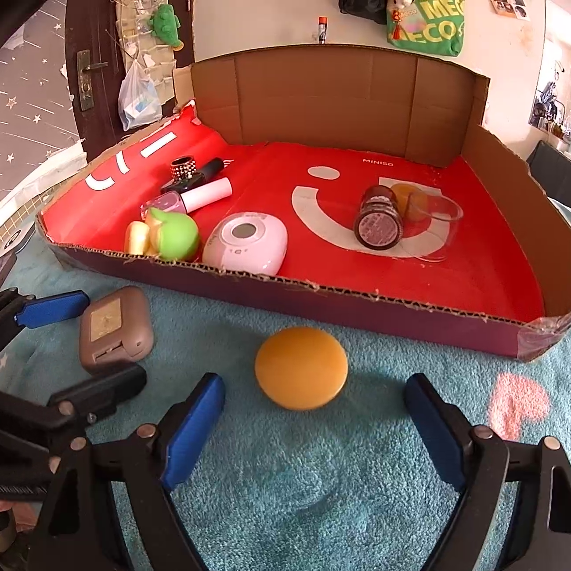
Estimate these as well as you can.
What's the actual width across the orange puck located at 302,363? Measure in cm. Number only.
3.7
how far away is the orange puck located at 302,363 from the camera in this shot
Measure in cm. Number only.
10.4
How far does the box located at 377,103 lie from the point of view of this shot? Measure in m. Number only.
0.235
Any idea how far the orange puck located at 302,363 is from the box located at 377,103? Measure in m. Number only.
0.293
